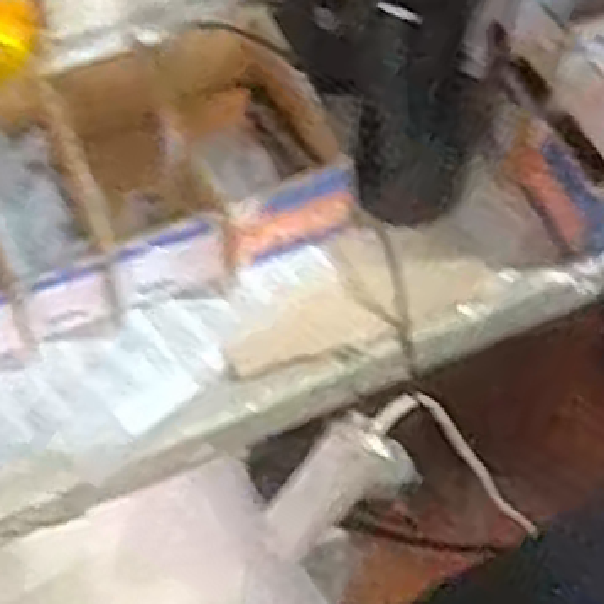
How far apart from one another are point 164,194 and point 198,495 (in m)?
0.382

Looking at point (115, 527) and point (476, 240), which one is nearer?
point (476, 240)

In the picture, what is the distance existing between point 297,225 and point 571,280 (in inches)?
7.42

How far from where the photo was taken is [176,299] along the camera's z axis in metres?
0.795

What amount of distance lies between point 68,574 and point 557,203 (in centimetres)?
56.4

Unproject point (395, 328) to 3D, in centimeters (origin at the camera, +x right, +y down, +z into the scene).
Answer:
(6.0, 1.7, 77.7)

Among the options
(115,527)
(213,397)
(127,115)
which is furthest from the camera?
(115,527)

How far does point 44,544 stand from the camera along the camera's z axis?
1.099 metres

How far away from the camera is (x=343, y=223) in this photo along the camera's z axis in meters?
0.807

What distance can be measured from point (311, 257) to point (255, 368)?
0.089 meters

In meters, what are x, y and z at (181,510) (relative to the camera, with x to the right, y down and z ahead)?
(-0.109, 0.188, 1.112)

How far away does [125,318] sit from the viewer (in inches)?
31.12

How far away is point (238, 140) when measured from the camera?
2.807ft

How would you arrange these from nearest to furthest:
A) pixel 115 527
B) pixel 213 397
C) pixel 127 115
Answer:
pixel 213 397, pixel 127 115, pixel 115 527

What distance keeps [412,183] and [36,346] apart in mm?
272

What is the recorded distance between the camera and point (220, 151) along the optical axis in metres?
0.848

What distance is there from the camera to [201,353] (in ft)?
2.583

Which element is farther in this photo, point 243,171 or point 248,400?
point 243,171

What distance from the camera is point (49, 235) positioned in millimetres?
793

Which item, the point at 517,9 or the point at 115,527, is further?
the point at 115,527

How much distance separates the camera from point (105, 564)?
3.622ft

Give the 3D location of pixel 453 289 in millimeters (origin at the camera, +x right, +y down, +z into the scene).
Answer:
(100, -9, 797)

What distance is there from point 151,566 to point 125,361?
376mm
